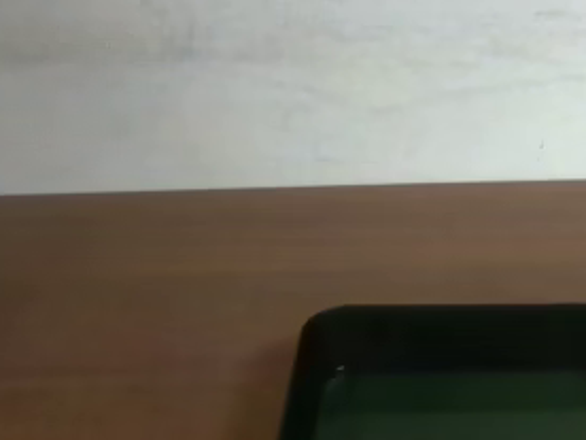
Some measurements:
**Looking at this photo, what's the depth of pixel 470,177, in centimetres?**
Estimated at 61 centimetres.

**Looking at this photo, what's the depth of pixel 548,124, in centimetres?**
Maybe 58 centimetres.

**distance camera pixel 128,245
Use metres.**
Looks like 0.56 metres.

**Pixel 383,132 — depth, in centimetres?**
Pixel 383,132 sits about 60 centimetres away.

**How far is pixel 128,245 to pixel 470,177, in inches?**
11 inches

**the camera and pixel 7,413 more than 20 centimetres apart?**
yes

